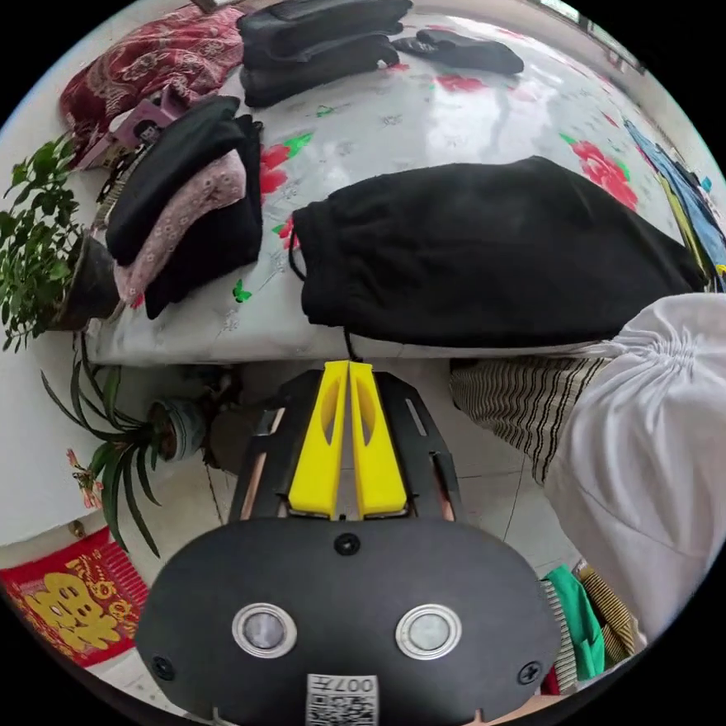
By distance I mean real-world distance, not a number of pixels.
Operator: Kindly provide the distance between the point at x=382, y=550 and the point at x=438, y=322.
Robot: about 20.6 cm
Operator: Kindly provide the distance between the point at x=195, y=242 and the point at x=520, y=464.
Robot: about 144.8 cm
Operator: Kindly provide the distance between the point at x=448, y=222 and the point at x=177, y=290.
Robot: about 37.8 cm
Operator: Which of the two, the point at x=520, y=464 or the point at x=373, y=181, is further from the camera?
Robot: the point at x=520, y=464
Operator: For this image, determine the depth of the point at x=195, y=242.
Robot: about 22.6 cm
